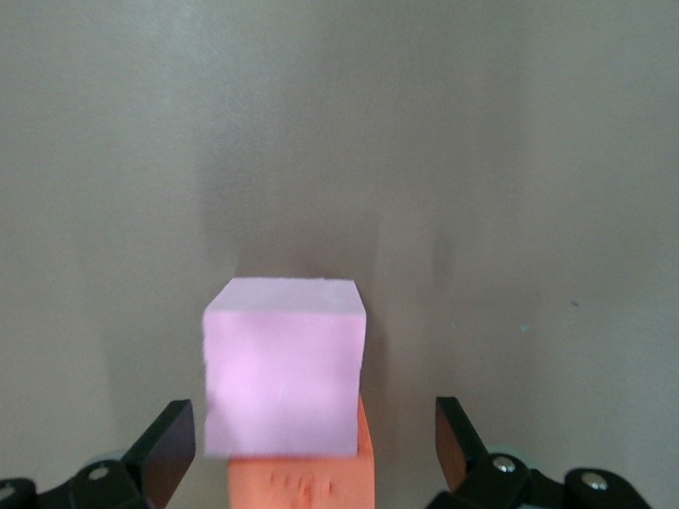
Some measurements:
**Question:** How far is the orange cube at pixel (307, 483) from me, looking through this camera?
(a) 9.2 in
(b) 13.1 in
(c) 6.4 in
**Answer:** (c) 6.4 in

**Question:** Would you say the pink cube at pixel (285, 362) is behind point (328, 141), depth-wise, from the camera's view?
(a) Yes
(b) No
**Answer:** (b) No

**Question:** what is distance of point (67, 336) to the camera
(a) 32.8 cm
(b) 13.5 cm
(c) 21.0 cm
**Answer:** (c) 21.0 cm

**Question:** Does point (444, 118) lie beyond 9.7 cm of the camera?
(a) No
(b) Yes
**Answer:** (b) Yes

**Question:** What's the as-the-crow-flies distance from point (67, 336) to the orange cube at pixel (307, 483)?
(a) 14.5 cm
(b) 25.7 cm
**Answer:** (a) 14.5 cm

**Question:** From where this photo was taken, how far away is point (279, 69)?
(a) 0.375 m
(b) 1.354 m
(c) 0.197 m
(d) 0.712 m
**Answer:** (c) 0.197 m

